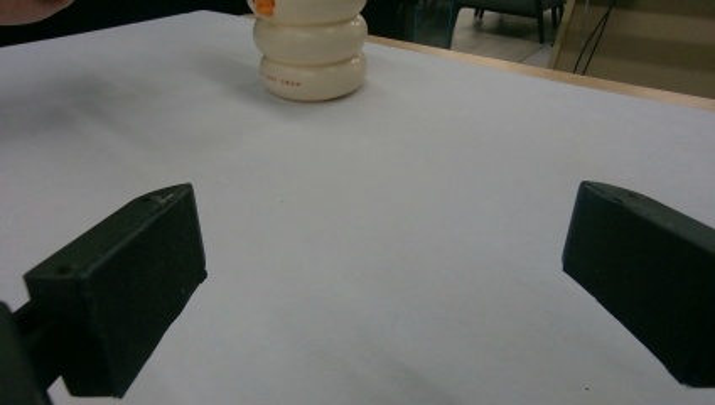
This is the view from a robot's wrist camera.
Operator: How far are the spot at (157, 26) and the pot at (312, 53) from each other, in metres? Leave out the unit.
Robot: 0.412
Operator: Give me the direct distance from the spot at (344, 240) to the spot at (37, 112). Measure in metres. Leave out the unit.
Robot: 0.321
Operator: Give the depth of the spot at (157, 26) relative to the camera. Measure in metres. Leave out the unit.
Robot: 0.568
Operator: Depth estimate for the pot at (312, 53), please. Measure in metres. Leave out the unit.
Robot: 0.302
